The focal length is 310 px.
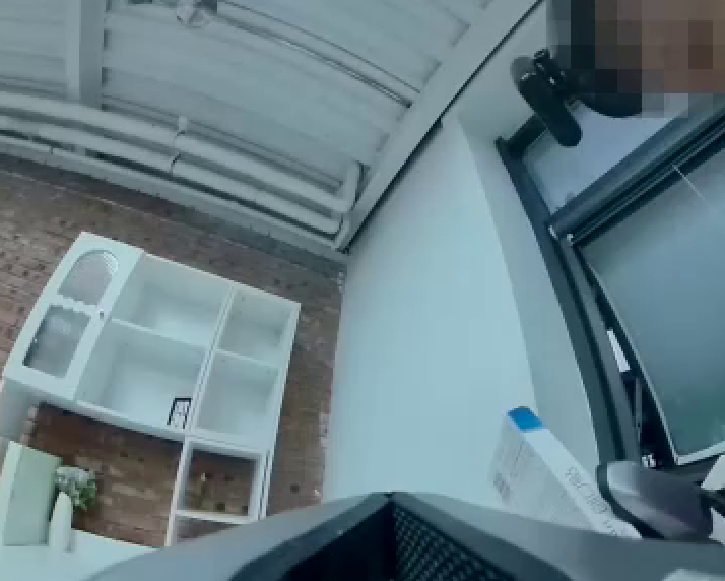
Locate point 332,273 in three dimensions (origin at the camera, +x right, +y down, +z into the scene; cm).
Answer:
(-20.3, -11.8, 206.3)

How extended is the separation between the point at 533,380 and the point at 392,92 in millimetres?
1711

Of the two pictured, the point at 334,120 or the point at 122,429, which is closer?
the point at 122,429

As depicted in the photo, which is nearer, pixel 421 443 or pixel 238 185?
pixel 421 443

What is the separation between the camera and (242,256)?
180.8 cm

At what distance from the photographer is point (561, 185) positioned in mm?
1177

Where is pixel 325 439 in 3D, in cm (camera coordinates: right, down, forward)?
(-19.0, 73.8, 139.9)

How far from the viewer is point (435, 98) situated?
1494 mm

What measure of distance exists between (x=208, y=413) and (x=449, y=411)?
0.99 metres

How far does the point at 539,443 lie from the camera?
0.17 meters

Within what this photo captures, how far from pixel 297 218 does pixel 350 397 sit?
1065mm

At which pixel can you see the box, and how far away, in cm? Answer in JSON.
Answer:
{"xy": [543, 474], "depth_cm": 15.5}

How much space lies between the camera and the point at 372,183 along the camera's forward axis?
6.216ft

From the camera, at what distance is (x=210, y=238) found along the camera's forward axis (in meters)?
1.78

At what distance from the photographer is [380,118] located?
5.778ft

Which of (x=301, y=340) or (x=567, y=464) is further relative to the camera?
(x=301, y=340)

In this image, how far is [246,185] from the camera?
1688 mm

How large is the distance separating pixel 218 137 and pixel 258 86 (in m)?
0.42
